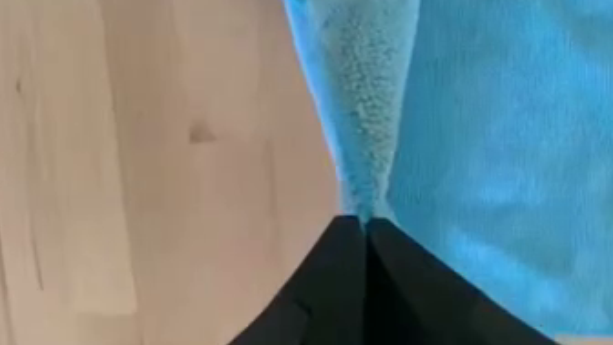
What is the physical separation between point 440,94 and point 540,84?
0.046 metres

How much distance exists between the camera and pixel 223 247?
1.105 feet

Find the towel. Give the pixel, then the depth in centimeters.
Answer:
(599,70), 27.0 centimeters

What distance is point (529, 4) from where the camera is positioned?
27.5cm

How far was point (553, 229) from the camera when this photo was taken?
0.935 feet

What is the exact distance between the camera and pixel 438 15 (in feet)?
0.941

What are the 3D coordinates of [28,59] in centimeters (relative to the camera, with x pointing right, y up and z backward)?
(-17.0, 6.9, -35.8)

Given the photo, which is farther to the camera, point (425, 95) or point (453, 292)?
point (425, 95)

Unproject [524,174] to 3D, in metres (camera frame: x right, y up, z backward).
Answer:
(0.105, -0.001, -0.286)

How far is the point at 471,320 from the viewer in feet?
0.233

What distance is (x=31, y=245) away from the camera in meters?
0.374

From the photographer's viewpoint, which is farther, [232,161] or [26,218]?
[26,218]

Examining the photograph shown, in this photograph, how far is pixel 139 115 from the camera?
13.44 inches

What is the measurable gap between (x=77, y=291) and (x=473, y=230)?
0.790 ft

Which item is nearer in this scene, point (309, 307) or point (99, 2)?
point (309, 307)

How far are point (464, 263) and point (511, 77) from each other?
9.4 cm

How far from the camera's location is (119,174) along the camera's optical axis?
0.350 metres

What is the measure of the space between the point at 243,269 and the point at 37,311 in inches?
5.82
